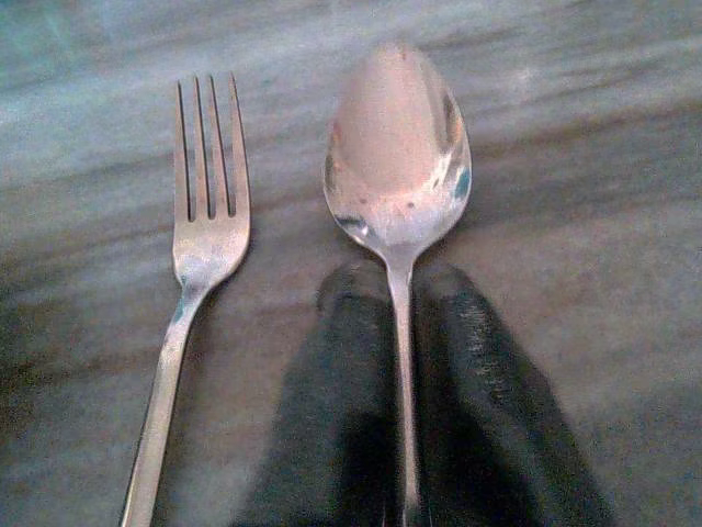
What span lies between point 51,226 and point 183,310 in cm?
5.8

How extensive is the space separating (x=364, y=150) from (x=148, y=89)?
100 mm

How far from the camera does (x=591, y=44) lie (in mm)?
146

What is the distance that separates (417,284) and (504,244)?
0.074 ft

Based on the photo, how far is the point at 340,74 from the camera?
155mm

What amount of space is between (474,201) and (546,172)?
1.9 centimetres

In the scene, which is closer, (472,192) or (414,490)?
(414,490)

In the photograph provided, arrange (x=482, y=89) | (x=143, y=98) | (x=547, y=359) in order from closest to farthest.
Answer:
(x=547, y=359)
(x=482, y=89)
(x=143, y=98)

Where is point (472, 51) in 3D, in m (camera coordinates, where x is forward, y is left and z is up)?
(0.153, -0.042, 0.070)

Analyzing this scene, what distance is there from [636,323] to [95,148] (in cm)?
16.1

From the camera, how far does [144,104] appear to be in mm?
161

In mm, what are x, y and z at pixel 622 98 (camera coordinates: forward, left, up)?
(127, -77, 45)

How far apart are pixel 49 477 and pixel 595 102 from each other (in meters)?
0.159

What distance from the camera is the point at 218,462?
0.082 metres

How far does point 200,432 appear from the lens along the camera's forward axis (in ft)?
0.283

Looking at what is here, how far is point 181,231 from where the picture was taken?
116 millimetres

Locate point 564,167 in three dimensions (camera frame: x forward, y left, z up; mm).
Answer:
(114, -54, 23)

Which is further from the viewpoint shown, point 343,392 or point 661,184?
point 661,184

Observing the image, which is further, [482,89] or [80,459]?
[482,89]

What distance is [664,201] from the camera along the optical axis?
0.103 metres

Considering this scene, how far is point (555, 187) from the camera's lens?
0.361 feet

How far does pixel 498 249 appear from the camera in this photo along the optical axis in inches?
4.04

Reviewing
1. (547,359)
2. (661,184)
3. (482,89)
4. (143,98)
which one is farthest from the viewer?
(143,98)
